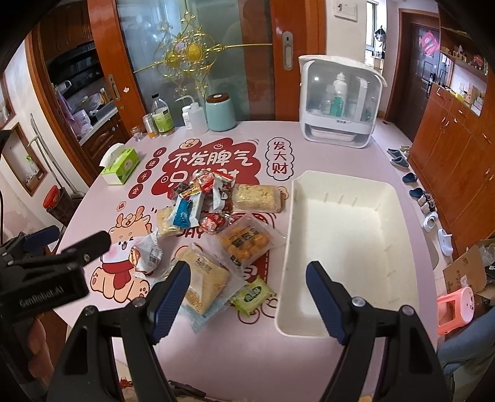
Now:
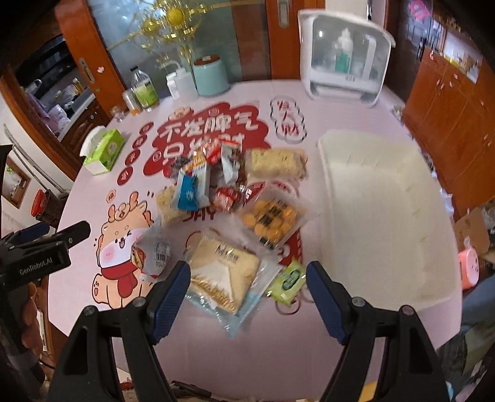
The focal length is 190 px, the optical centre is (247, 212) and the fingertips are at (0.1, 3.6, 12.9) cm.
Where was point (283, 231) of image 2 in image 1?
[252, 253]
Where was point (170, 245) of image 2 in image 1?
[162, 252]
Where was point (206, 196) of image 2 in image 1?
[197, 218]
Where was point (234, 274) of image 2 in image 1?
[206, 281]
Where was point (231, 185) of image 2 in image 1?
[218, 211]
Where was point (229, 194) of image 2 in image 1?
[214, 219]
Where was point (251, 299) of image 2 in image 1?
[217, 304]
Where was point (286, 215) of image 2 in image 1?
[256, 240]
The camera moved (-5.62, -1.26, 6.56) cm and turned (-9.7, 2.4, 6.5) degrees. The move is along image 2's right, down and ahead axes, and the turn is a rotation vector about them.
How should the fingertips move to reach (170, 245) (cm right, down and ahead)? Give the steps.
Same point in image 1: (162, 252)
Lens distortion: too large to triangulate
Depth by eye ≈ 32.7 cm
Right of the camera ≈ -14.3 cm
Down from the camera ≈ 6.1 cm
Offset = (right, down, depth) − fingertips = (-14.3, 6.1, 32.7) − (0.1, 3.6, 12.9) = (-14.4, 2.5, 19.8) cm
Is that point where the fingertips would close? no
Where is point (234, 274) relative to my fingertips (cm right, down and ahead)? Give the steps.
Same point in image 1: (206, 281)
Lens distortion: too large to triangulate
Depth by eye ≈ 26.3 cm
Right of the camera ≈ -1.9 cm
Down from the camera ≈ 8.9 cm
Offset = (right, down, depth) − fingertips = (-1.9, 8.9, 26.3) − (0.1, 3.6, 12.9) = (-2.0, 5.3, 13.4) cm
Is that point where the fingertips would close? no
